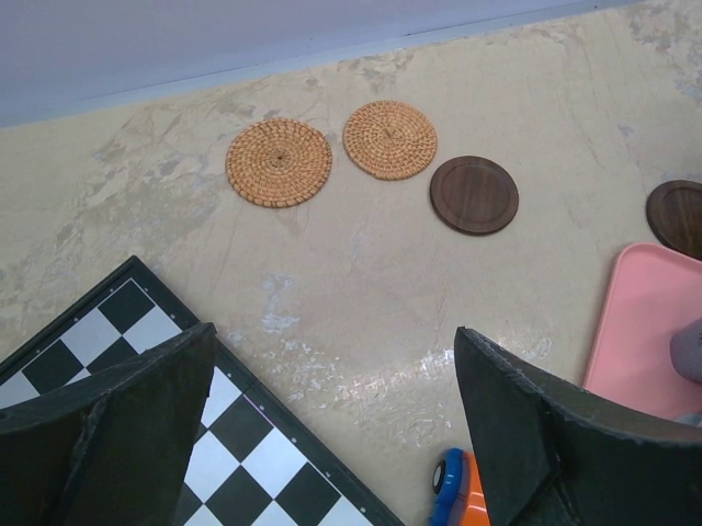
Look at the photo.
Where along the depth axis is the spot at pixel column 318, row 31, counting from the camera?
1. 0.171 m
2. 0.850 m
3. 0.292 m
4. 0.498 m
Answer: 4
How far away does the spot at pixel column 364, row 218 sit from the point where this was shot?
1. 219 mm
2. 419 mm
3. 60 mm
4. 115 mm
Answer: 2
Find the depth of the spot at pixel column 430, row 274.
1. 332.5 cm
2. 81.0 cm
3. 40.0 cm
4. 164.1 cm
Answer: 3
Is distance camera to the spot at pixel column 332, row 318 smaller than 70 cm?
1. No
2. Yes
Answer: 2
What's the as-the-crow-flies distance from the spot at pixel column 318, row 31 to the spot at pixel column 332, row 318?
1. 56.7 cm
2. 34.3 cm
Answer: 2
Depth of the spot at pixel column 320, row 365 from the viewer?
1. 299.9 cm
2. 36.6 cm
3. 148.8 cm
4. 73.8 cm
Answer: 2
